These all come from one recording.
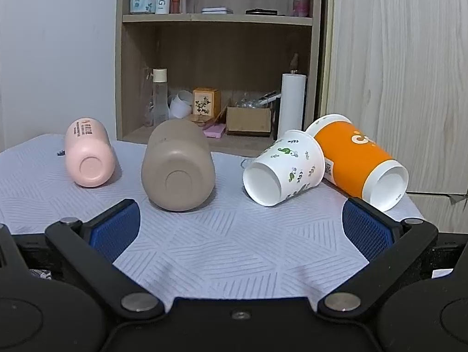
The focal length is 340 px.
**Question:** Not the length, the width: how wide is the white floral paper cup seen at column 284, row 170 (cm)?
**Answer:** approx. 6.2 centimeters

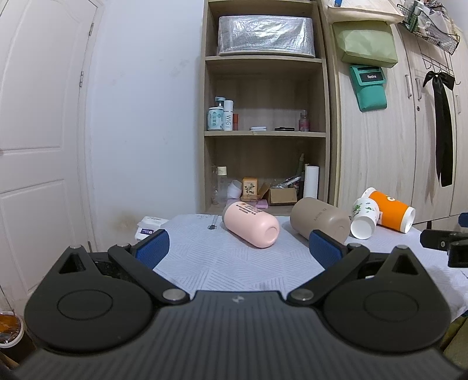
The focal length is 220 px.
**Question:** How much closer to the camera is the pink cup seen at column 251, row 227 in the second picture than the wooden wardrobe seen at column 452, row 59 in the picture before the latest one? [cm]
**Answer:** 27.5 centimeters

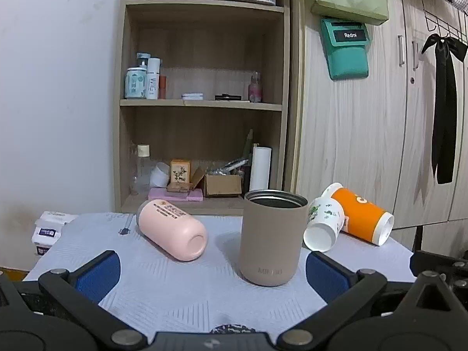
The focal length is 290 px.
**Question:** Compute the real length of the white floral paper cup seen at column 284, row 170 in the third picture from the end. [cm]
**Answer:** approx. 9.9 centimeters

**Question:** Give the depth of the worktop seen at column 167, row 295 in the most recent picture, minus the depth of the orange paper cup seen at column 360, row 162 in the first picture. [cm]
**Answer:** -6.3 centimeters

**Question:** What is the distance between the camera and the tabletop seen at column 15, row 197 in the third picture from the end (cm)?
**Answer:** approx. 32.5 centimeters

